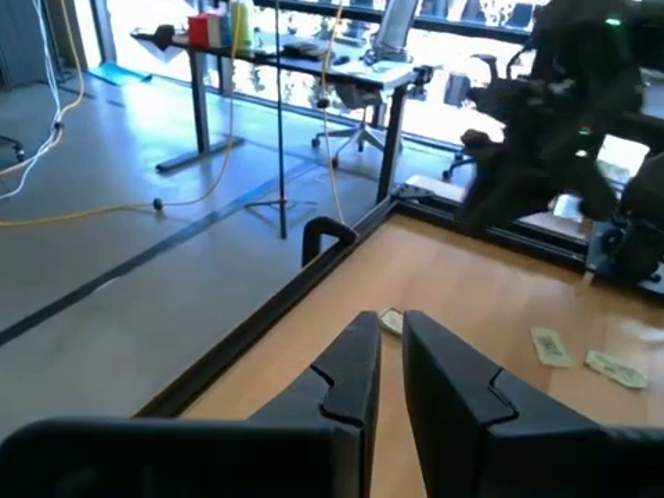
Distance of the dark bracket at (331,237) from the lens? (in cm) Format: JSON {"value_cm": 67.9}
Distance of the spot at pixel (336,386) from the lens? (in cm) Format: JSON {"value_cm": 6.7}
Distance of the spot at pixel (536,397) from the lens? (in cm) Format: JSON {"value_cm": 6.4}
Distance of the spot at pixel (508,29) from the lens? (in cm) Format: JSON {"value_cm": 301.6}
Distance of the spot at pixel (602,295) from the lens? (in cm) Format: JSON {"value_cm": 61.6}
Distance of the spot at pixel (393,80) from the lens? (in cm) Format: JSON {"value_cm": 197.7}
